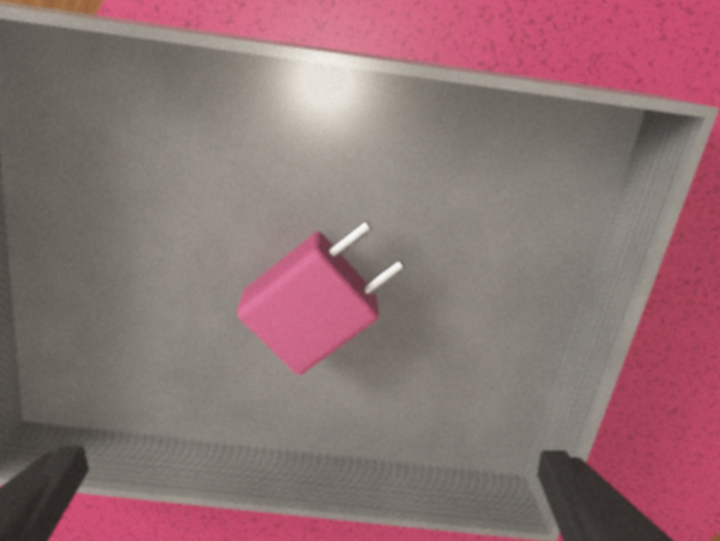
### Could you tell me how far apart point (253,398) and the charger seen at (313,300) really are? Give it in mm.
66 millimetres.

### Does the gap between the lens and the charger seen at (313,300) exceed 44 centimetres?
Nope.

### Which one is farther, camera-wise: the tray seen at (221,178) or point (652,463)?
Point (652,463).

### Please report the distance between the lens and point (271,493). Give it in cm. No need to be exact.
23 centimetres.

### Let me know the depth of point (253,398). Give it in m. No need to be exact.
0.24 metres.

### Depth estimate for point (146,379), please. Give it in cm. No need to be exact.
23 centimetres.

